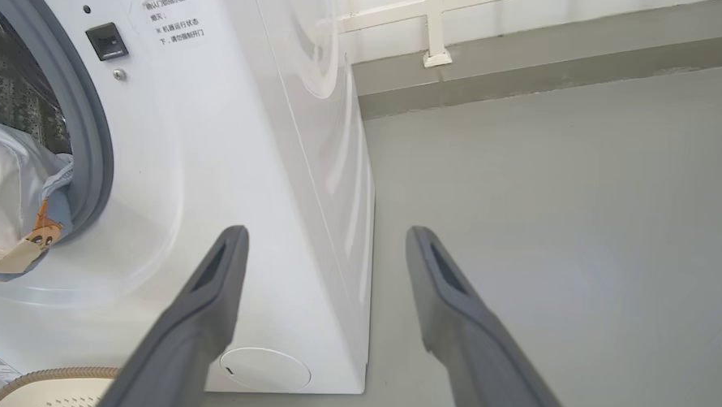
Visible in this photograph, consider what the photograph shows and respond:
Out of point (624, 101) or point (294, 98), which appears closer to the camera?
point (294, 98)

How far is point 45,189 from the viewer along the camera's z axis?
290 millimetres

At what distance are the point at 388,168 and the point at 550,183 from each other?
291mm

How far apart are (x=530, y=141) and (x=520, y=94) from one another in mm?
194

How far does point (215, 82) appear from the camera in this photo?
22.6 cm

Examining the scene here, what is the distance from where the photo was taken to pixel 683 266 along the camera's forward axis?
544 millimetres

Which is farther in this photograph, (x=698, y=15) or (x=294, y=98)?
(x=698, y=15)

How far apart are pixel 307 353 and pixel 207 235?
17.7 centimetres

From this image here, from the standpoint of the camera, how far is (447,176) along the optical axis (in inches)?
30.48

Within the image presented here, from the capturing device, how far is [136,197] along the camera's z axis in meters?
0.31

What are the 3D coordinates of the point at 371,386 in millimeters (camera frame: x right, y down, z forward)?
(12, 217, 494)

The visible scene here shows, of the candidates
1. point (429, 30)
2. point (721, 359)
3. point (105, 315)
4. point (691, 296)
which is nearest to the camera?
point (105, 315)

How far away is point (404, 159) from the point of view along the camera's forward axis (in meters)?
0.85

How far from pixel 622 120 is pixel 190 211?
0.82 m

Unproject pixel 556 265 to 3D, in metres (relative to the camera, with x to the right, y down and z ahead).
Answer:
(0.265, 0.083, 0.581)

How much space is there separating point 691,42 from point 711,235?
1.722 feet

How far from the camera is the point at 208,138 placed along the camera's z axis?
0.25 metres

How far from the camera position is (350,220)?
1.592 feet

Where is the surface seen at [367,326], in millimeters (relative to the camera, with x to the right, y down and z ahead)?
(8, 158, 527)

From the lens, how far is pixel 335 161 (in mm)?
430

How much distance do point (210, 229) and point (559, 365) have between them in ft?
1.35

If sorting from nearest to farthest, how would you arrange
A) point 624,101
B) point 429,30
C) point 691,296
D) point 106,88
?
point 106,88 → point 691,296 → point 624,101 → point 429,30

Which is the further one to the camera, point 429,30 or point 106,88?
point 429,30
